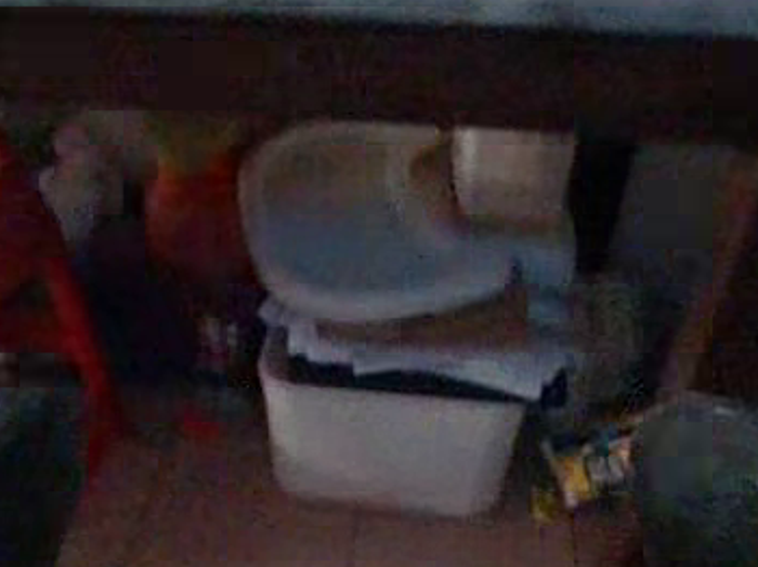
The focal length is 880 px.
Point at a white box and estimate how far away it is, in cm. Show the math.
Location: (429, 453)
Endpoints: (266, 407), (503, 477)
Size in the image = √((503 − 266)² + (477 − 407)²) = 247 px
True size ≈ 29.7 cm
Depth = focal length × true size ÷ size in the image = 880 × 29.7 ÷ 247 = 105.8 cm
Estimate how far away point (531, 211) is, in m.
1.083
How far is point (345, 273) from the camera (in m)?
0.996
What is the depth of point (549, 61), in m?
0.545
